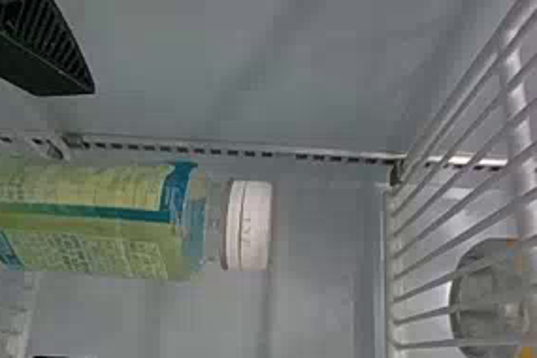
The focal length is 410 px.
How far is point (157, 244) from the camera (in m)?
0.16
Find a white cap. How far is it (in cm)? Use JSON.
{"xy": [249, 227], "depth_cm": 16.5}
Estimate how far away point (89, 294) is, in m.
0.34
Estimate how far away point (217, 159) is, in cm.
34.9
